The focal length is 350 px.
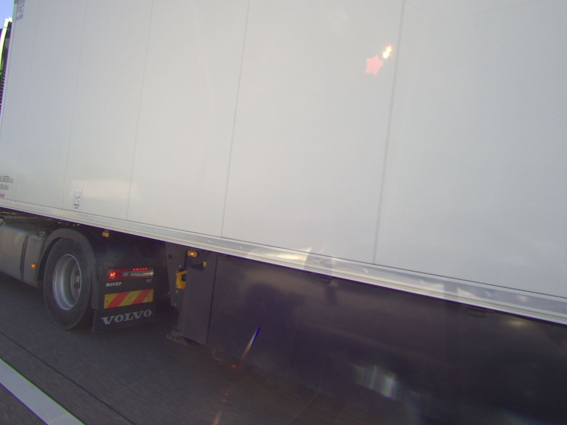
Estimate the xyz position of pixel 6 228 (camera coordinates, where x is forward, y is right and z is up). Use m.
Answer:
(5.09, -3.86, -0.22)

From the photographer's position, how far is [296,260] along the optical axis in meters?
2.20

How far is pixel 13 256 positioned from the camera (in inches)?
188

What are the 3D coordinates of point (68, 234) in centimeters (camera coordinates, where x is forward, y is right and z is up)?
(478, -284, -28)

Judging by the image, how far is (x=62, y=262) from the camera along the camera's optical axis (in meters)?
4.09

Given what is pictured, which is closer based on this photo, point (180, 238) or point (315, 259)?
point (315, 259)

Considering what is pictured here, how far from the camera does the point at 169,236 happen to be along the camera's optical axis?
116 inches

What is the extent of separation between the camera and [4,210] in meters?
4.98

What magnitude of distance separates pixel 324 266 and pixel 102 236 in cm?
404

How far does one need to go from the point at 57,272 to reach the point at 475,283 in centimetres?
428

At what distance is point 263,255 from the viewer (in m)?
2.38

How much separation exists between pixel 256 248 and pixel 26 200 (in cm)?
358

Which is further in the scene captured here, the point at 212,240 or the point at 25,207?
the point at 25,207

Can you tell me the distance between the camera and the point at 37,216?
4.26 meters

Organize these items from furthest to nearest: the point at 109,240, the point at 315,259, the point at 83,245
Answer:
1. the point at 109,240
2. the point at 83,245
3. the point at 315,259

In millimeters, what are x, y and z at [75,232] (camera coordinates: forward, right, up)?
(4930, -2838, -258)

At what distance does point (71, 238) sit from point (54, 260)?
298mm

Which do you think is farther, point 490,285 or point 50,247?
point 50,247

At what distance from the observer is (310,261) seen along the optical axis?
2.13 meters

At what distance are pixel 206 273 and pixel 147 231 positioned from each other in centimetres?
63

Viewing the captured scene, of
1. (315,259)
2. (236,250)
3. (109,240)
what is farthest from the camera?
(109,240)

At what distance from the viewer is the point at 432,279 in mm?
1763

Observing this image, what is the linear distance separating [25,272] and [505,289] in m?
5.31
